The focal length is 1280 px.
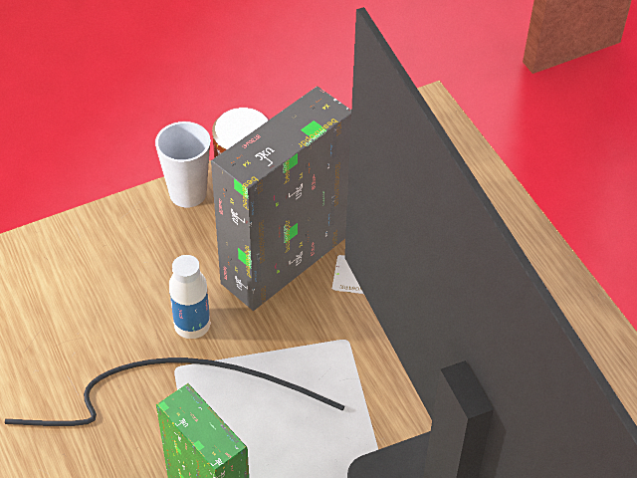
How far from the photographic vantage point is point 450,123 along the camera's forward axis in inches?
67.84

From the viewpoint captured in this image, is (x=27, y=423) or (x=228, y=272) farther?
(x=228, y=272)

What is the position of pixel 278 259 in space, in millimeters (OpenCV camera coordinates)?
(-47, 24, 1495)

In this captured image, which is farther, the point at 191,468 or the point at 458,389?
the point at 191,468

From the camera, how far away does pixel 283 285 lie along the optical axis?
5.064ft

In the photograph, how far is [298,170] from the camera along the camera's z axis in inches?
55.52

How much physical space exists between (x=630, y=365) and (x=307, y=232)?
404 mm

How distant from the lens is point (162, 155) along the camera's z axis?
5.083 feet

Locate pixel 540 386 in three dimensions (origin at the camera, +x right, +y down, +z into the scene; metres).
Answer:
(0.174, 0.116, 1.006)

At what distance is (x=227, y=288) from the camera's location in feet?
5.060

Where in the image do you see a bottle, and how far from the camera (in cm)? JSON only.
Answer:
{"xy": [189, 298], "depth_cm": 143.8}

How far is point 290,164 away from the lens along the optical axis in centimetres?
139.0

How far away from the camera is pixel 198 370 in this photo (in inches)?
57.93

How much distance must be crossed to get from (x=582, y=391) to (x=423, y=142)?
0.269m

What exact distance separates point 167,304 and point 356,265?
26.3 centimetres

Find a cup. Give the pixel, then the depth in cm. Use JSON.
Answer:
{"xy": [185, 172], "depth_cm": 156.3}

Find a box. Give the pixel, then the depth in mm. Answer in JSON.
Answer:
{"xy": [282, 196], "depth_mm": 1417}

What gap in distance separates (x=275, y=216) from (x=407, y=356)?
231mm

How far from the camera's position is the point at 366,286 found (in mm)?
1385

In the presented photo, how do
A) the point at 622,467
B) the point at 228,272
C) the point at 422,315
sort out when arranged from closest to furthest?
the point at 622,467
the point at 422,315
the point at 228,272
